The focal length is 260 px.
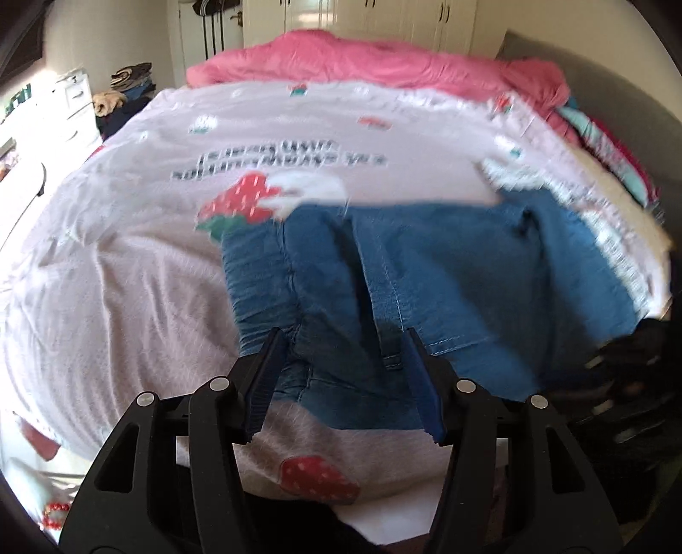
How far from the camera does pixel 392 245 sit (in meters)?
0.151

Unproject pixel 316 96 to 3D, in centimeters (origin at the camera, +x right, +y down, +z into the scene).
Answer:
(-5.4, -38.2, 48.1)

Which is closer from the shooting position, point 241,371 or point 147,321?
point 241,371

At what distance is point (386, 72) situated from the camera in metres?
0.649

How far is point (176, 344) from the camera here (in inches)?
5.60

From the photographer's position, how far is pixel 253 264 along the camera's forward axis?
5.40 inches

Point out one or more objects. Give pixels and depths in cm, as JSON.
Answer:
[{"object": "pants", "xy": [447, 272], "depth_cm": 15.1}, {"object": "bedspread", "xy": [128, 264], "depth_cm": 17.3}]

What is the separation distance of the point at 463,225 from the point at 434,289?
0.080 metres

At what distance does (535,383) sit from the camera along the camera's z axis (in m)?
0.127

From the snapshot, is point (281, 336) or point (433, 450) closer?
point (281, 336)

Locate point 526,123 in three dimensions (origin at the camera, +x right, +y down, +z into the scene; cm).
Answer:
(49.9, -39.7, 49.0)

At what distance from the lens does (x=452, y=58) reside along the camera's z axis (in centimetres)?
69.0

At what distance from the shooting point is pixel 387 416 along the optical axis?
0.380ft

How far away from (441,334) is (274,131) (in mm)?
355

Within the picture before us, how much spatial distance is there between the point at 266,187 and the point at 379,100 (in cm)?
41.7

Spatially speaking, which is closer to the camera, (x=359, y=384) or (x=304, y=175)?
(x=359, y=384)

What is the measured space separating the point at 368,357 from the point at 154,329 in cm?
14.4

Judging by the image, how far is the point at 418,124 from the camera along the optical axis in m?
0.428
